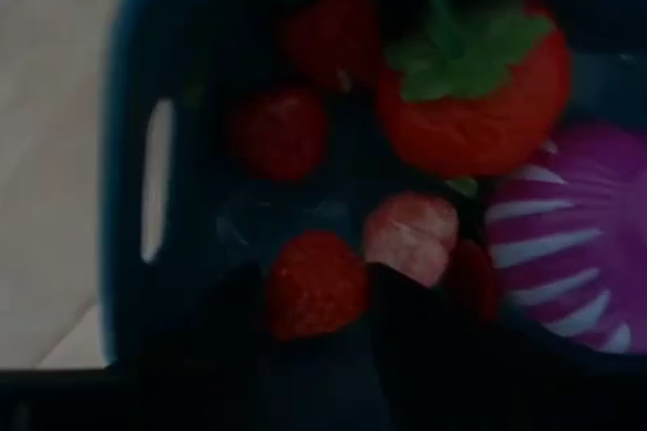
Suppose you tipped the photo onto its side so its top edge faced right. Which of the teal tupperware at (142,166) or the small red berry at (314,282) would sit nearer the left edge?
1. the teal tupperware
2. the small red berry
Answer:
2. the small red berry
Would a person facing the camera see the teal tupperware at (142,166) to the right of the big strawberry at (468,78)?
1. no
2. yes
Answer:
2. yes
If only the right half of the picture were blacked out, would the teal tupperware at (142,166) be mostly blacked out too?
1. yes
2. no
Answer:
2. no
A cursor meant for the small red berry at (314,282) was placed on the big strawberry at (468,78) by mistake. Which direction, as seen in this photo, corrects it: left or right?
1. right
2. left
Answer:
2. left
